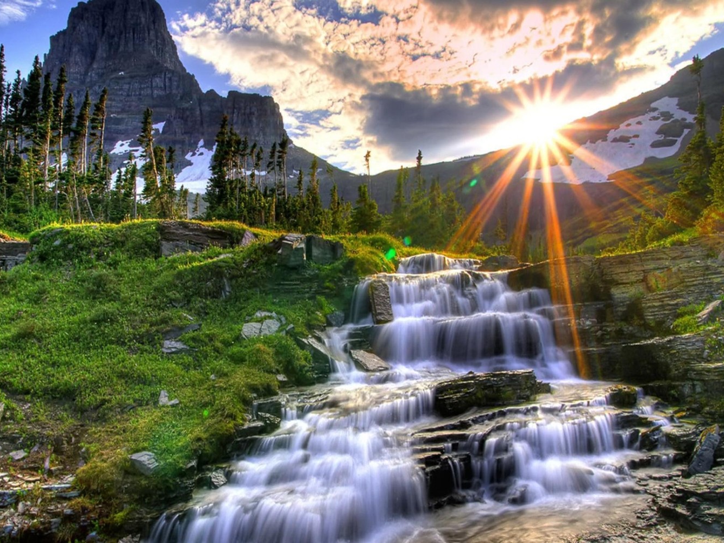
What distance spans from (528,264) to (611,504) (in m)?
16.3

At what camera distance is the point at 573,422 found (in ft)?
35.7

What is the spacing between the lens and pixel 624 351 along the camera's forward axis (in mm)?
14871

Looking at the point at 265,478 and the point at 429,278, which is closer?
the point at 265,478

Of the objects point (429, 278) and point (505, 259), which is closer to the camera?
point (429, 278)

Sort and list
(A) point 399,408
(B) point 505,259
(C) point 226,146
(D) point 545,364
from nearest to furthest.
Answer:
(A) point 399,408
(D) point 545,364
(B) point 505,259
(C) point 226,146

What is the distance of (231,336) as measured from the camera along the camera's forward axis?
51.5ft

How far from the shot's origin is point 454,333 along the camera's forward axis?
17.7 metres

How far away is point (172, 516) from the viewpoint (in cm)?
853

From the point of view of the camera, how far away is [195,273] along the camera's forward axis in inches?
748

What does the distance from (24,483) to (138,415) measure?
111 inches

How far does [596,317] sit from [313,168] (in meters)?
62.0

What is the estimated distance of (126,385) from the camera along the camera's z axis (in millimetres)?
12169

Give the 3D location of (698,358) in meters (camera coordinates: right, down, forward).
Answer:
(9.85, 2.55, 13.01)

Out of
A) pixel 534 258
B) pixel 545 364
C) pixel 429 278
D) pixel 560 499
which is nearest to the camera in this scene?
pixel 560 499

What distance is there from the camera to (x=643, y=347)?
1445cm

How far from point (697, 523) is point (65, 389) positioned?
49.0 feet

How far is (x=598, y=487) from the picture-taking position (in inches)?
371

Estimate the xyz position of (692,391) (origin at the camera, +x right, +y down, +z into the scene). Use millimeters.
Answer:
(9105, 3333, 12232)

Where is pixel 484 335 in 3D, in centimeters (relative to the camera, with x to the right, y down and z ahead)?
(492, 258, 1731)

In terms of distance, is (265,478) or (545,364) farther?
(545,364)

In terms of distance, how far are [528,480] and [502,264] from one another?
21.7 metres

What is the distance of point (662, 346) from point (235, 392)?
13461mm
